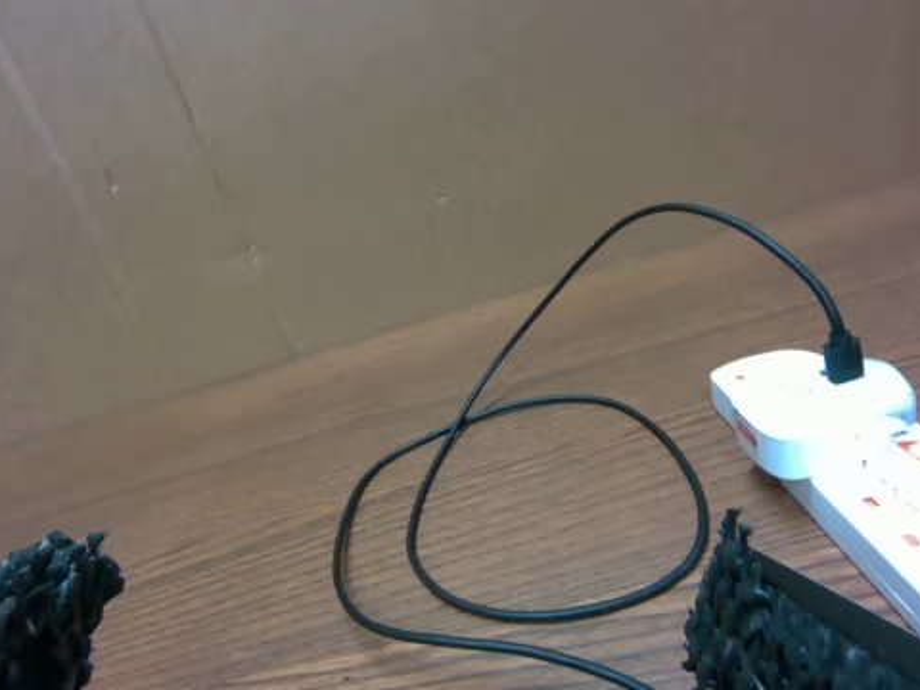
fingertip-to-black plug near [842, 351] distance (inches) = 10
